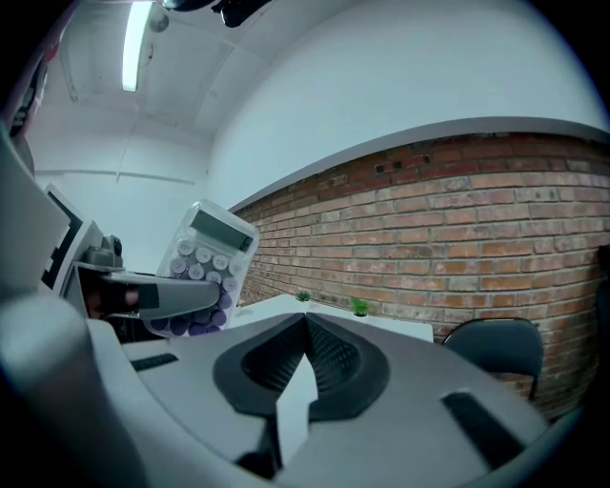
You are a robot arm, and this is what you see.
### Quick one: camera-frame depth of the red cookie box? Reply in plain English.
No red cookie box in view, so I can't say.

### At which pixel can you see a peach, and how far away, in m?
No peach in view, so I can't say.

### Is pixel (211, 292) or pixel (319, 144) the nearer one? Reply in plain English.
Pixel (211, 292) is closest.

